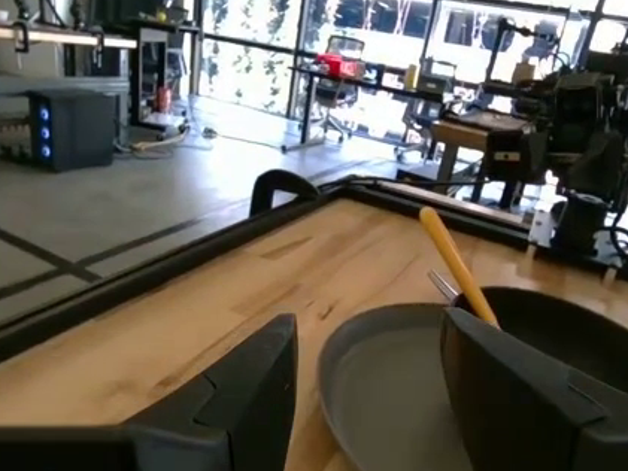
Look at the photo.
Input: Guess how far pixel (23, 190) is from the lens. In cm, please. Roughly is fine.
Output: Its depth is about 294 cm.
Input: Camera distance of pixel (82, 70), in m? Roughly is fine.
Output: 3.54 m, roughly.
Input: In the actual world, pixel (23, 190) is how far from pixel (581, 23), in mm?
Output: Approximately 4221 mm.
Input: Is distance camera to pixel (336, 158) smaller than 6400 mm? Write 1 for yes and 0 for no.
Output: 1
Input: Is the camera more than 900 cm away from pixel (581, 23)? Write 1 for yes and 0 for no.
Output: 0
